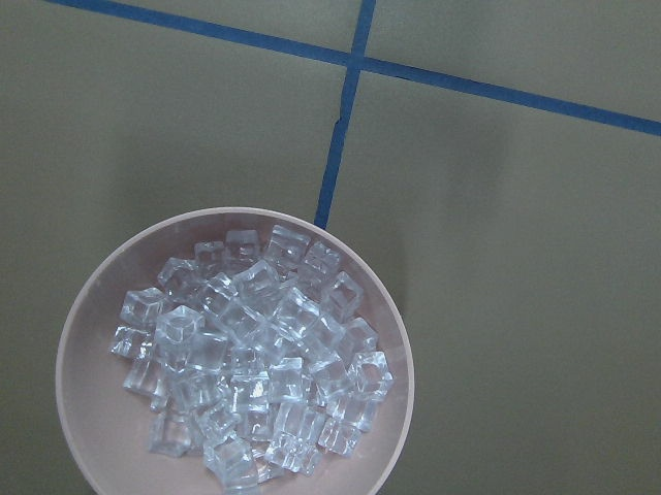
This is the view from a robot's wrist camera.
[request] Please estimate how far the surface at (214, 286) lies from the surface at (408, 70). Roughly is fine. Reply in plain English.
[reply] Approximately 21cm.
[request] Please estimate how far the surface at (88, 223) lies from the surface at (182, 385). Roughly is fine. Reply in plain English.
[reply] Approximately 14cm.
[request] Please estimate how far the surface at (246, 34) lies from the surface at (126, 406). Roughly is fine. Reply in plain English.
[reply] Approximately 28cm.
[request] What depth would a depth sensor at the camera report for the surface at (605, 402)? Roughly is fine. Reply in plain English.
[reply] It's about 37cm away.
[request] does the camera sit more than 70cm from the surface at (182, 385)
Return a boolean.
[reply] False
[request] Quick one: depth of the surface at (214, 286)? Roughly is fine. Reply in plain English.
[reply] About 31cm from the camera.
